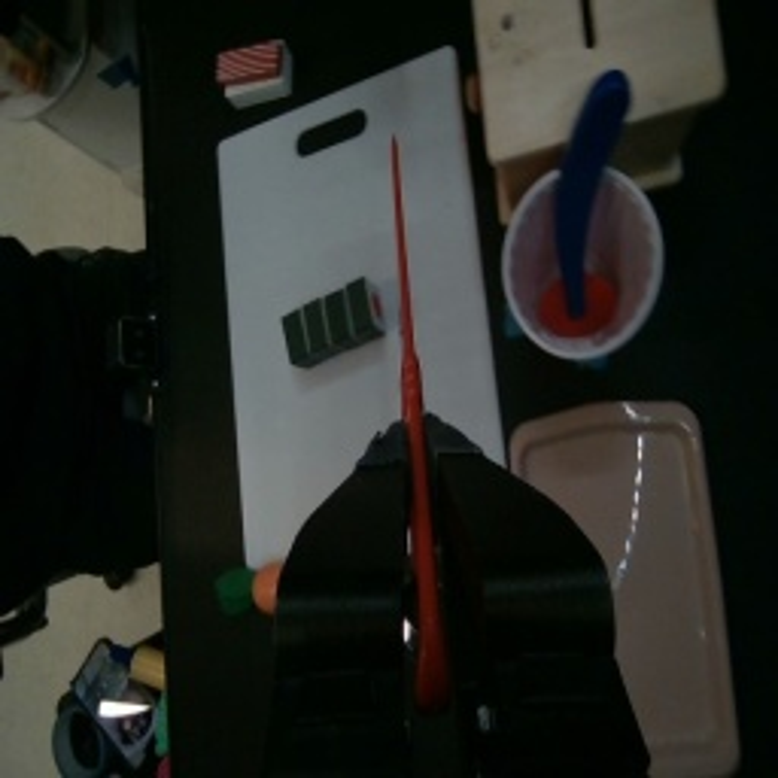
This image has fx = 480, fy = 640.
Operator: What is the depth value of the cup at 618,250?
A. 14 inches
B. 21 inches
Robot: A.
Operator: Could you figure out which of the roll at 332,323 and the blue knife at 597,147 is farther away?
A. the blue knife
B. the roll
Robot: B.
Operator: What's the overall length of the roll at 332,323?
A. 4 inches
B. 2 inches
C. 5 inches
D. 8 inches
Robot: A.
